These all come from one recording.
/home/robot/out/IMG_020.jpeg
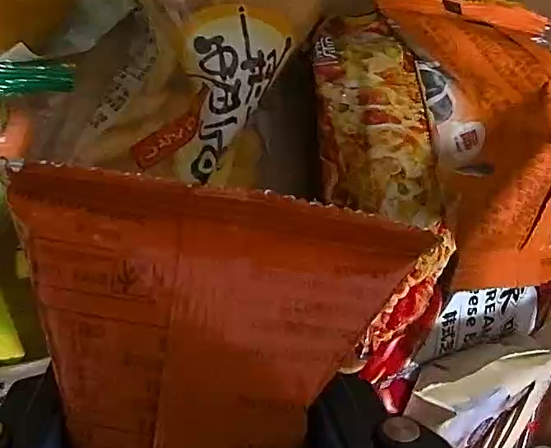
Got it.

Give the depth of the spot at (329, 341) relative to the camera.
roughly 80 mm
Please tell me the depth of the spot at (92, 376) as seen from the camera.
roughly 78 mm
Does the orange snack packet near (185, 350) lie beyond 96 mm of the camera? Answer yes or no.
no
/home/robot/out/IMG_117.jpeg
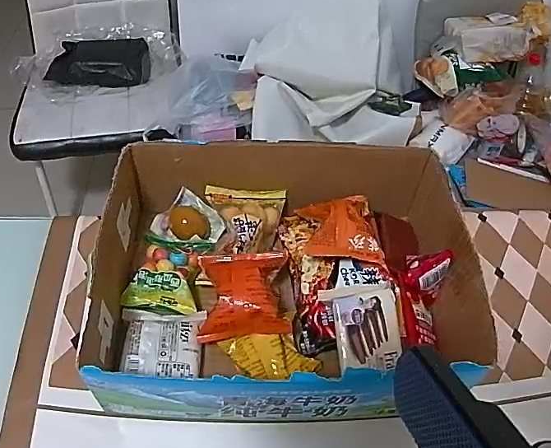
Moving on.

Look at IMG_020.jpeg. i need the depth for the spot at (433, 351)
roughly 172 mm
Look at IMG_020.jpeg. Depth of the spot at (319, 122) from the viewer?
roughly 167 mm
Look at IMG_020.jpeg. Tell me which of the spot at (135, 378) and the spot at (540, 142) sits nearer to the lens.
the spot at (135, 378)
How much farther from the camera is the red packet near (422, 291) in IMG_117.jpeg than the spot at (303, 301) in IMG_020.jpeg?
408 mm
